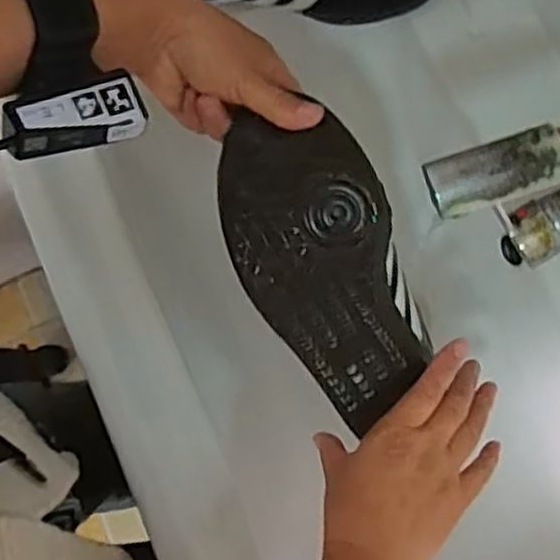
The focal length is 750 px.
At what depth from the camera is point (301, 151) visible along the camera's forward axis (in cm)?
49.7

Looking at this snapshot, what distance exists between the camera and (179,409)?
628 mm

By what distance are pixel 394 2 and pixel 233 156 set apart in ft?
0.784

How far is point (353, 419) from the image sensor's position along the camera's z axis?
1.811 ft

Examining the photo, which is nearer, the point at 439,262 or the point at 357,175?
the point at 357,175

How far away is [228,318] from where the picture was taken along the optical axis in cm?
81.7

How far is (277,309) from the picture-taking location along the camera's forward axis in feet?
1.688

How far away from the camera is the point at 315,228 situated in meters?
0.503

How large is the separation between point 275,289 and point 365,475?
134mm

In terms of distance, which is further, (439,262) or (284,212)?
(439,262)

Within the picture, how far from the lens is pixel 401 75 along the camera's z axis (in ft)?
2.211

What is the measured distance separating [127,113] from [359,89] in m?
0.313

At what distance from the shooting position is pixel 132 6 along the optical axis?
1.454 ft

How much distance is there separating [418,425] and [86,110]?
0.277m

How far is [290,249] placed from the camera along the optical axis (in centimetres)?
50.6

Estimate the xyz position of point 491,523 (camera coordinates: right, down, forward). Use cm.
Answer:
(18.4, 21.0, 63.5)

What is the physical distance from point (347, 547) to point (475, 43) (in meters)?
0.435

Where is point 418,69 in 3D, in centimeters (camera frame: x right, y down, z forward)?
(12.7, -18.9, 66.8)

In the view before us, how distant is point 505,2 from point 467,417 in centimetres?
37.0

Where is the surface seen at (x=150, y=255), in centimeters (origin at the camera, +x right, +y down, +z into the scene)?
(-13.1, -2.5, 81.2)
